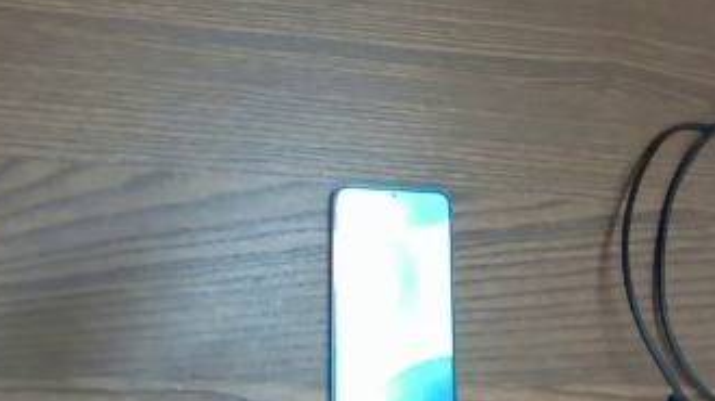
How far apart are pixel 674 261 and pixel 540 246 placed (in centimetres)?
10.1

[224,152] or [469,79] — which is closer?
[224,152]

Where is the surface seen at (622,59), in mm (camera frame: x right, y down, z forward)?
(187, -100, 510)

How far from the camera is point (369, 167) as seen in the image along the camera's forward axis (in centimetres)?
44.0

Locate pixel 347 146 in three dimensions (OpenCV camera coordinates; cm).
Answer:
(-0.7, -3.3, 43.9)

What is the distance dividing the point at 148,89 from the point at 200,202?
74 millimetres

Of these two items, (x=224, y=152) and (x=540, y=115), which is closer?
(x=224, y=152)

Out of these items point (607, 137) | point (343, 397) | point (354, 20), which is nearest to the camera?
point (343, 397)

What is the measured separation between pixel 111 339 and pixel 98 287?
3.0 cm

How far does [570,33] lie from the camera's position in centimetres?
50.1

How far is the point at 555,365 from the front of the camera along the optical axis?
45.0cm

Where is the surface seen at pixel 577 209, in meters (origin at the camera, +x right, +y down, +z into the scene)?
(0.145, 0.006, 0.476)

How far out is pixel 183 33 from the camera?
42.3 centimetres

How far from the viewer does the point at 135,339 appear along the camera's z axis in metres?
0.382

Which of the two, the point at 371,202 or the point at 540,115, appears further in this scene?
the point at 540,115

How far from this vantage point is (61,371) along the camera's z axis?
36.8 centimetres

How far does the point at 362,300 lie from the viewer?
0.414 meters

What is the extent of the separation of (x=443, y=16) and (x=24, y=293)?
1.023 feet

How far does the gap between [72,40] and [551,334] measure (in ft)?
1.128

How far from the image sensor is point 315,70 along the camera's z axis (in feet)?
1.451

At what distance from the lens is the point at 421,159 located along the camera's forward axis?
0.451 metres

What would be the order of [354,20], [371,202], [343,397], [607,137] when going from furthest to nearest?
1. [607,137]
2. [354,20]
3. [371,202]
4. [343,397]

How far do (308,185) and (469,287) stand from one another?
11.8cm
